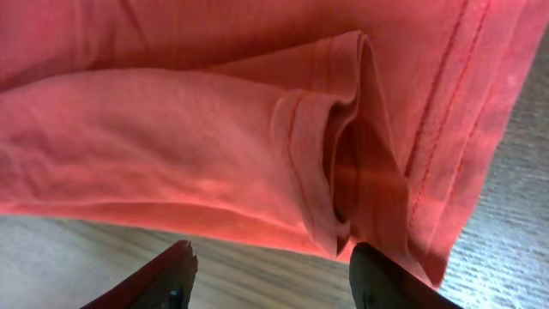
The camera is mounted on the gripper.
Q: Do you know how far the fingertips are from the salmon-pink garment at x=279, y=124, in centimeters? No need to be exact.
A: Looks like 5 centimeters.
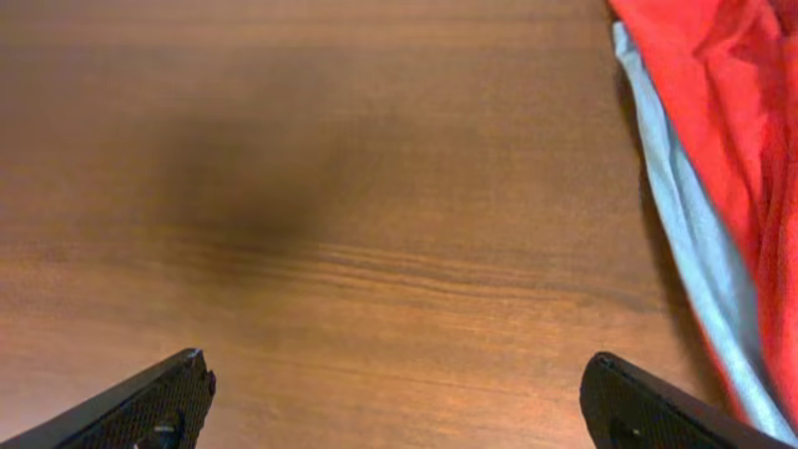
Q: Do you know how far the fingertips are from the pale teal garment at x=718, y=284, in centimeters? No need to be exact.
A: Looks like 33 centimeters.
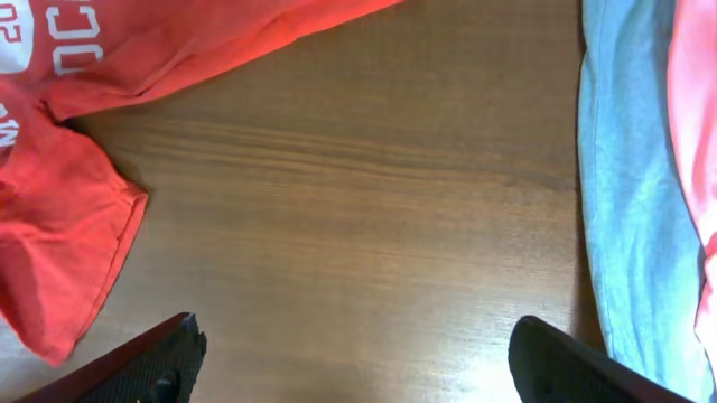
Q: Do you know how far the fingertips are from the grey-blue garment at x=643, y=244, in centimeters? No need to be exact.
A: Looks like 33 centimeters.
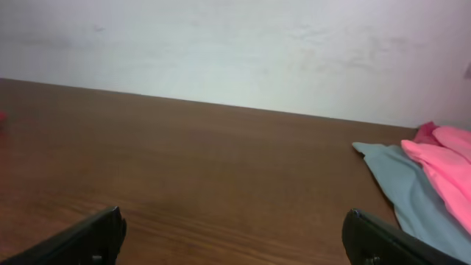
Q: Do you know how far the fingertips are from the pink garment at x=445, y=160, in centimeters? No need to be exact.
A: Looks like 45 centimeters.
